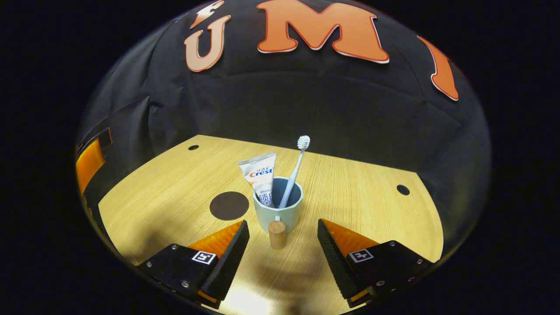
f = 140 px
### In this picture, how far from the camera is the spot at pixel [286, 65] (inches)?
Approximately 12.7 in.

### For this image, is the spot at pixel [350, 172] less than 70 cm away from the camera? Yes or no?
Yes.

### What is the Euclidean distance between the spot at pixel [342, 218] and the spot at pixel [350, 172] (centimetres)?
Approximately 20.7 cm.

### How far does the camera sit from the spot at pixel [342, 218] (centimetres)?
Approximately 26.5 cm.

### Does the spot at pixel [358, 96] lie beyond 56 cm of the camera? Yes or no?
No.

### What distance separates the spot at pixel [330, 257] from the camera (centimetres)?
Approximately 8.4 cm.

